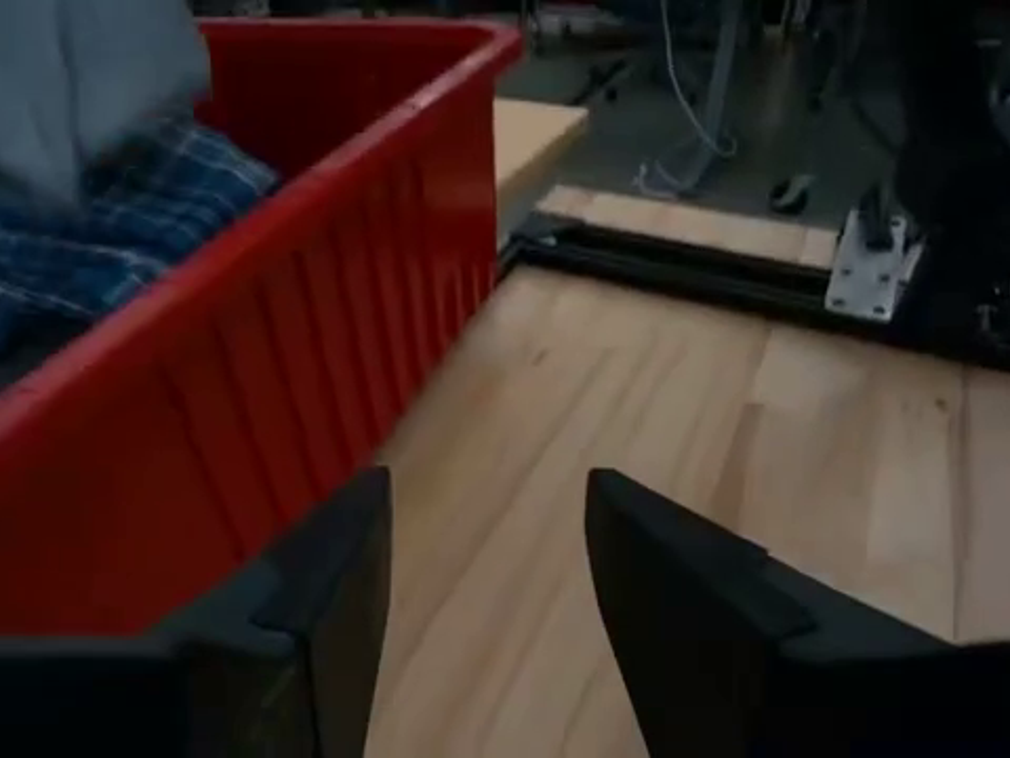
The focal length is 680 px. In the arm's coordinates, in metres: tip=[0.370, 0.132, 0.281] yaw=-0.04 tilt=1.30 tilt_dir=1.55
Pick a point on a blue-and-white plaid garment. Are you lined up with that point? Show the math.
Blue-and-white plaid garment: at (43, 264)
Going straight down, the gripper lands: below the picture
Offset right in the picture ≈ -0.251 m
Offset up in the picture ≈ 0.291 m
Picture right, in the arm's axes = (cos(yaw), sin(yaw)) = (cos(-0.04), sin(-0.04)) = (0.999, -0.040)
Picture up, in the arm's axes = (-sin(yaw), cos(yaw)) = (0.040, 0.999)
Move = offset right × picture right + offset up × picture up = -0.251 × (0.999, -0.040) + 0.291 × (0.040, 0.999) = (-0.239, 0.301) m
New position = tip + move = (0.370, 0.132) + (-0.239, 0.301) = (0.131, 0.433) m
Distance to move = √((-0.239)² + 0.301²) = 0.384 m
Lined up (within 0.02 m)? 0.384 ≥ 0.02, so no
